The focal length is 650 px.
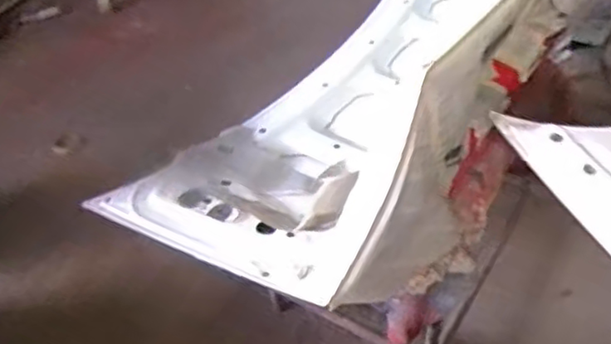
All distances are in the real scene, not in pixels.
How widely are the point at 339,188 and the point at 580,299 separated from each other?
3.036 feet

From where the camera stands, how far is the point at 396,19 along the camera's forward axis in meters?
1.735

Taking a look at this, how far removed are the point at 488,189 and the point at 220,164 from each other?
52.8 cm

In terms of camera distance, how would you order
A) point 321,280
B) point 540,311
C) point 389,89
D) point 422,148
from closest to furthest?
1. point 422,148
2. point 321,280
3. point 389,89
4. point 540,311

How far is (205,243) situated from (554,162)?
1.947ft

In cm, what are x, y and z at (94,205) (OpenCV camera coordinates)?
(-38.0, 6.0, 120.4)

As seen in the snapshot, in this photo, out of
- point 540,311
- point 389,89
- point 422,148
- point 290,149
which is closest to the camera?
point 422,148

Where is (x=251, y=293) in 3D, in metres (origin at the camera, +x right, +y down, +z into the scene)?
(-0.147, 0.335, 1.841)

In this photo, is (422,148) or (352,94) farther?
(352,94)

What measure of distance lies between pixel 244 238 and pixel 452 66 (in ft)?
1.559

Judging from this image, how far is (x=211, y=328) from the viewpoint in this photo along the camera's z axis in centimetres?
186.7

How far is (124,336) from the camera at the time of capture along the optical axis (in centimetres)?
181.8

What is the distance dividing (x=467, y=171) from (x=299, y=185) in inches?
12.86

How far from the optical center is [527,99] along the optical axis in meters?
1.493

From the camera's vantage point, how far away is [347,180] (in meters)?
1.086

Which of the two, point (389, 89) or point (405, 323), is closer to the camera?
point (405, 323)

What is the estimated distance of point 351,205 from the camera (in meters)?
1.074

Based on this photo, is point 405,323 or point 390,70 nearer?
point 405,323

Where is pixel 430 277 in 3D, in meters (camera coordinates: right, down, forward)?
(0.228, 0.191, 1.188)

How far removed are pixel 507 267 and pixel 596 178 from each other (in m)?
0.930

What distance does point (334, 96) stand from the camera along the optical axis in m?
1.497

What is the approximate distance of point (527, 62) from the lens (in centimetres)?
138.7

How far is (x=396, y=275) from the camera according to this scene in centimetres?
111.4
